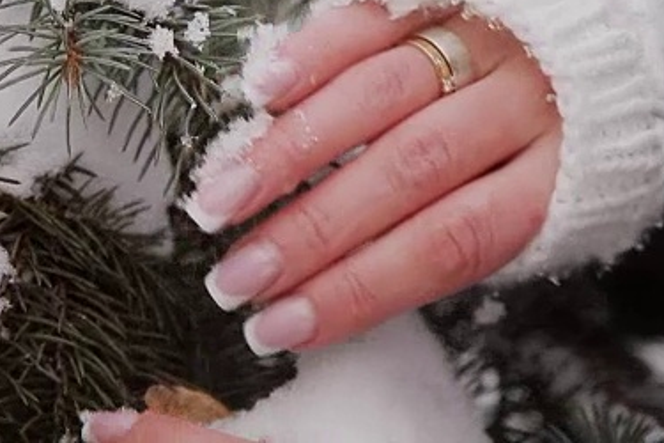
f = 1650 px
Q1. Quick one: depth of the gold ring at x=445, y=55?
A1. 0.405 meters.

